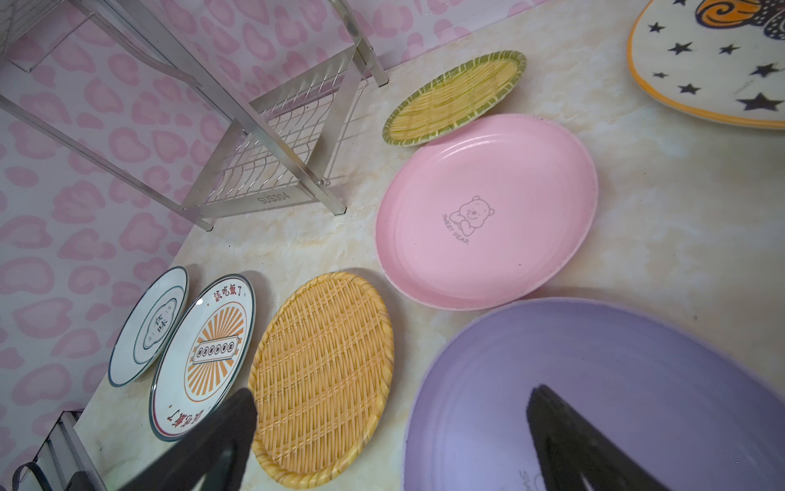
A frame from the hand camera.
Along the gripper's own axes, the pink plate near (489,203) is offset from the fingertips by 10 centimetres to the right, 0 centimetres up and 20 centimetres forward.
